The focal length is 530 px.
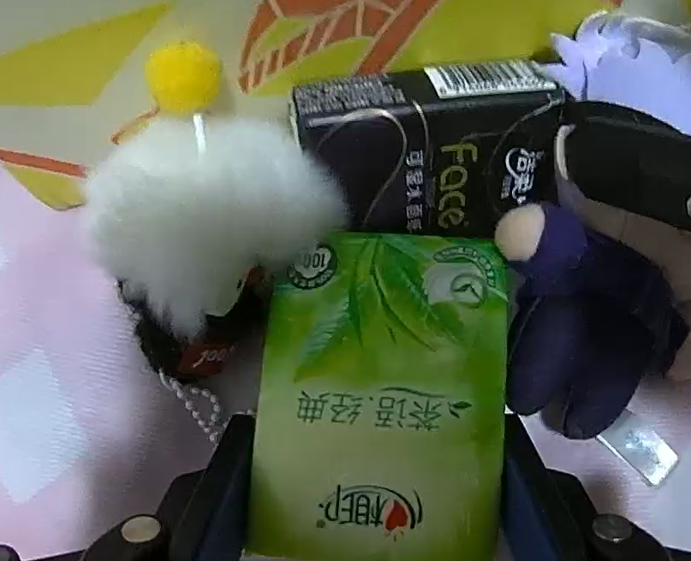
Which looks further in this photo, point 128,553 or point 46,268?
point 46,268

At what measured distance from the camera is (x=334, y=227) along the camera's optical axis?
0.119 m

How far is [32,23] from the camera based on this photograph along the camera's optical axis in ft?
0.270

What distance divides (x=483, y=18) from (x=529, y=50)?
0.019 m

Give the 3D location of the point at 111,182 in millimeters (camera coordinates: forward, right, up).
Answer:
(98, -47, 20)

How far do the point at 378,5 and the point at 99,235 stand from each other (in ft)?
0.242

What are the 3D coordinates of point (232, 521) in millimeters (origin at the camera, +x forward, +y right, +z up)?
(88, -21, -44)

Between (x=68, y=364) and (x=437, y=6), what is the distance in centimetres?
13.3

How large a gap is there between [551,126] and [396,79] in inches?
1.54

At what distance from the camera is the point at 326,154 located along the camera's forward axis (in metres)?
0.115

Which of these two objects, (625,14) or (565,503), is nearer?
(565,503)

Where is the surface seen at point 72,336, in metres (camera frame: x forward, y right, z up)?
(0.138, -0.079, -0.016)

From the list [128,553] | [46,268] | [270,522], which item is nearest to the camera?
[128,553]

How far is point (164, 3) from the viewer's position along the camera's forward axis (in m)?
0.089

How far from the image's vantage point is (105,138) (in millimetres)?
123

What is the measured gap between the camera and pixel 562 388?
0.368 feet

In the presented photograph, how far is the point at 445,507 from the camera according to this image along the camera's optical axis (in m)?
0.092

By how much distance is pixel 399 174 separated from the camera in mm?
120

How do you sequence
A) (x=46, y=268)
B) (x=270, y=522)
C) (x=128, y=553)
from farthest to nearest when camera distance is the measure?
1. (x=46, y=268)
2. (x=270, y=522)
3. (x=128, y=553)

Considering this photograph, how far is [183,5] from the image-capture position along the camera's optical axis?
0.090 m

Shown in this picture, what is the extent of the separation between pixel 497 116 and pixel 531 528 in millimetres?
88

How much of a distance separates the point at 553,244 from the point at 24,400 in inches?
5.79

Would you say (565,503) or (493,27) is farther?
(493,27)
